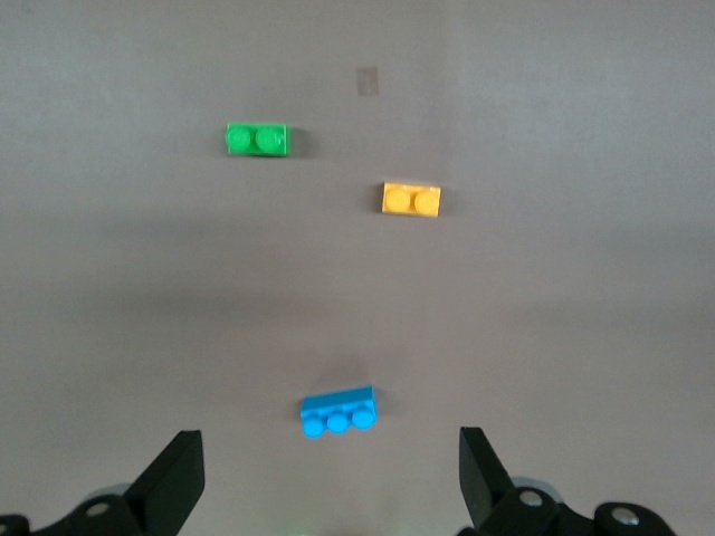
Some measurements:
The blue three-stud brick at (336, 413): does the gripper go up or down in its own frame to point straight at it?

down

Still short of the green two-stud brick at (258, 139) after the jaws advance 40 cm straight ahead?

no

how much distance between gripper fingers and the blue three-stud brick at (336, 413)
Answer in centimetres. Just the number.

39.5

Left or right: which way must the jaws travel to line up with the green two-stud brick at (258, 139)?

left

